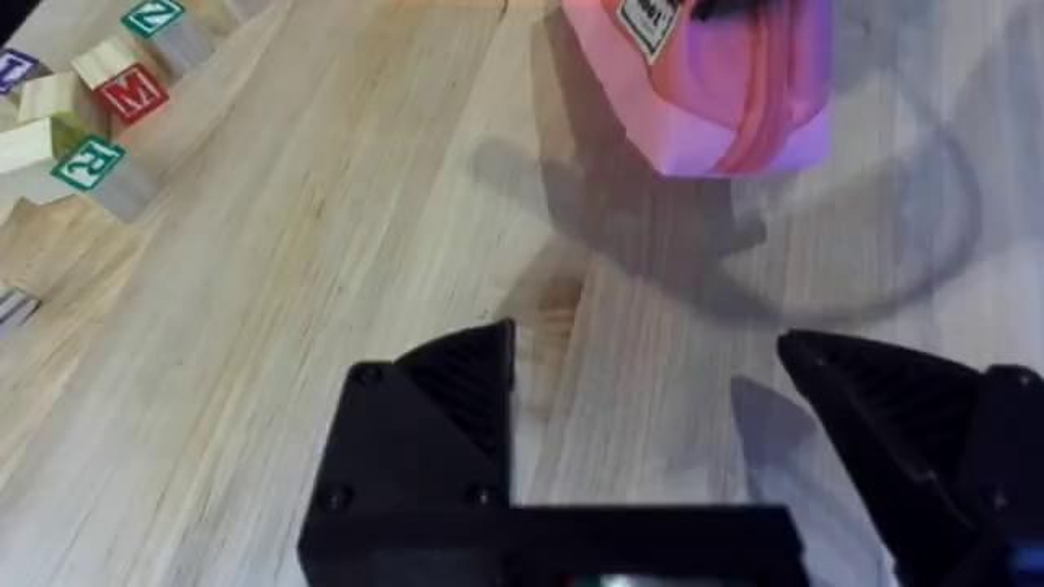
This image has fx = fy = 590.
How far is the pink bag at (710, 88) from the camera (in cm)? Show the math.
Physical size ≈ 8.0 cm
Edges: (606, 88), (829, 88)
Size in pixels = 829 − 606 = 223 px
Distance from the camera = focal length × physical size ÷ size in pixels = 590 × 8.0 ÷ 223 = 21.2 cm
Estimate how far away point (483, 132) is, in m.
0.331
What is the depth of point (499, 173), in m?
0.319
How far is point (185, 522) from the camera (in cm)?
25.5
